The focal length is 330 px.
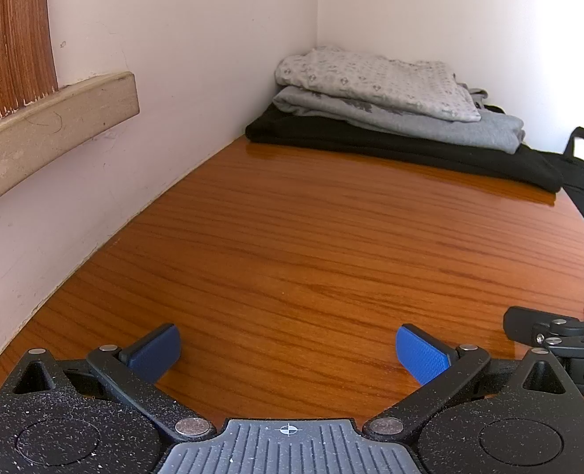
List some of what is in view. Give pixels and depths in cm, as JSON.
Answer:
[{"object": "wooden table", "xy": [304, 256], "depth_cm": 20.7}, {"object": "beige ledge", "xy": [30, 137], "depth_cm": 10.6}, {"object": "patterned light grey garment", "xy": [375, 80], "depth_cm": 42.8}]

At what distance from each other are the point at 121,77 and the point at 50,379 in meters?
0.159

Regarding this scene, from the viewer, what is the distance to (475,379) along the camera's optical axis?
7.4 centimetres

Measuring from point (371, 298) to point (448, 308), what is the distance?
48 mm

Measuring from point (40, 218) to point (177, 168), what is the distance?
145 mm

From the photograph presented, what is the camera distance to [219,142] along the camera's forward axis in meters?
0.340

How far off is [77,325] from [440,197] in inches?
11.87

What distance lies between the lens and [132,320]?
0.158 m

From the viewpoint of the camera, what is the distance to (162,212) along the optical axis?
244mm

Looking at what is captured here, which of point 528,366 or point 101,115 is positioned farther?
point 101,115

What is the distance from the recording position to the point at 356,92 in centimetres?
42.6

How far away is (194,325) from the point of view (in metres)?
0.159

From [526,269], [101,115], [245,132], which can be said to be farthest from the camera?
[245,132]

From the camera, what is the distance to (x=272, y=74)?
0.426 m

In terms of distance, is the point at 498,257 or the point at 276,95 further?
the point at 276,95

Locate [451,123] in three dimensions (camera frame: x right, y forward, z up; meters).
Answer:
(0.209, 0.378, 0.150)

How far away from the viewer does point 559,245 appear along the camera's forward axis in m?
0.226

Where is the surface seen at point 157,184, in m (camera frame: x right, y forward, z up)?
(-0.112, 0.258, 0.044)
